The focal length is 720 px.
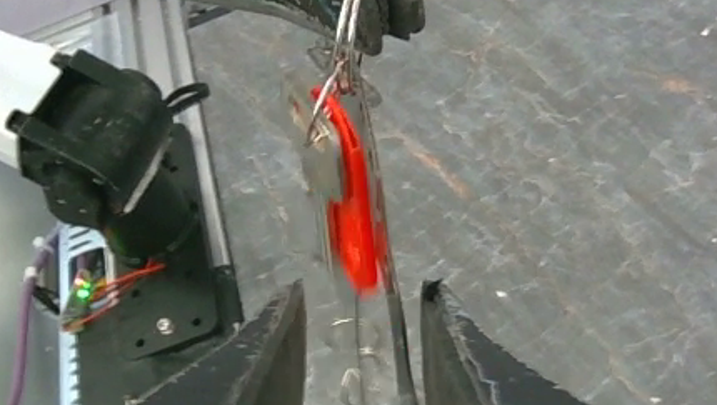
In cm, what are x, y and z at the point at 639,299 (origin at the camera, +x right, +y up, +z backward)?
(16.4, -5.6, -41.6)

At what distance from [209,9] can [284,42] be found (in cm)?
10.4

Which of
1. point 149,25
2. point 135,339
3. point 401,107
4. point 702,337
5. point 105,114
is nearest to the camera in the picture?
point 702,337

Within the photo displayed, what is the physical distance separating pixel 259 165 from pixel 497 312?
220 mm

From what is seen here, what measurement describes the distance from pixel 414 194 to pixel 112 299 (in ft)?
0.726

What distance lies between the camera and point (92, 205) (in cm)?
42.3

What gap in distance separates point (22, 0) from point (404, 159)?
17.02 inches

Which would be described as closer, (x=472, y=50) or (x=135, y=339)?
(x=135, y=339)

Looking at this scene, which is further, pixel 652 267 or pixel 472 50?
pixel 472 50

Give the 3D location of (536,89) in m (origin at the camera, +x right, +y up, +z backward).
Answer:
(0.130, 0.083, -0.527)

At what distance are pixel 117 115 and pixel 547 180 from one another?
27.4cm

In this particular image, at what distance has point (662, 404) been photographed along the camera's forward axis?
0.379 metres

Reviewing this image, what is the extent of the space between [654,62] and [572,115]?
2.91 inches

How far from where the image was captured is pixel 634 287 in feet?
1.381

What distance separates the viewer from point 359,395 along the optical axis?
0.423m

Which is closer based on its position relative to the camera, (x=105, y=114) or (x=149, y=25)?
(x=105, y=114)

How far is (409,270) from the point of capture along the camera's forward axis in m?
0.466

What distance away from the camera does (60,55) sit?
1.368ft

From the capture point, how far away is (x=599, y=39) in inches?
21.27

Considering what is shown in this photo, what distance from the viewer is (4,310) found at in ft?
1.731

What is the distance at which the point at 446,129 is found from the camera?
526 millimetres

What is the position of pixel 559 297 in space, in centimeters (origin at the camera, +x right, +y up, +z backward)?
(12.1, -5.7, -42.9)

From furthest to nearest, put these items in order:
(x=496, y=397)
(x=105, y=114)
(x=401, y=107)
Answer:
(x=401, y=107) > (x=105, y=114) > (x=496, y=397)
